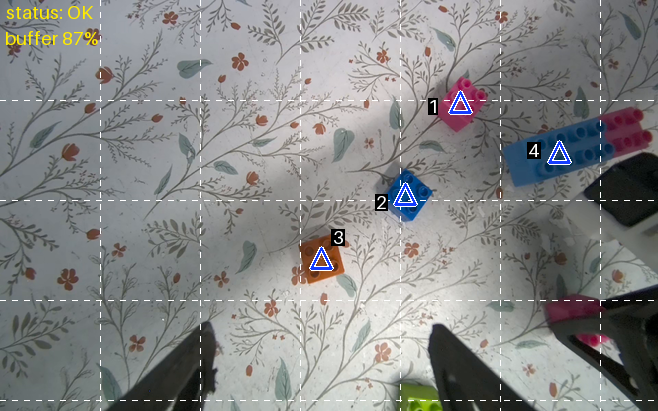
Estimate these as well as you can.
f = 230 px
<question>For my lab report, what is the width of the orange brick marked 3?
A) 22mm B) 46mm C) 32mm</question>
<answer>C</answer>
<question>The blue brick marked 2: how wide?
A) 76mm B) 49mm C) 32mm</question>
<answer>C</answer>
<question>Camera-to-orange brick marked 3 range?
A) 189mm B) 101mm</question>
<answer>A</answer>
